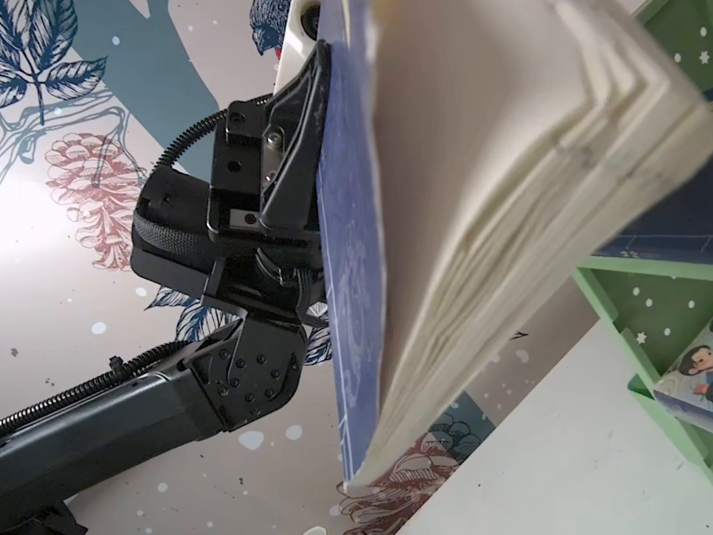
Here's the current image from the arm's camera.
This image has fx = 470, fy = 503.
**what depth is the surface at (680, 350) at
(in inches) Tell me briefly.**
Close to 13.0 inches.

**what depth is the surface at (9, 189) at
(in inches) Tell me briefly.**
Close to 26.7 inches.

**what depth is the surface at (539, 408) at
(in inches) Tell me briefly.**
Close to 25.3 inches.

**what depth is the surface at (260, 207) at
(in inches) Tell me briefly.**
Close to 10.5 inches.

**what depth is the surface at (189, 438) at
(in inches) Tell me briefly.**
Close to 13.0 inches.

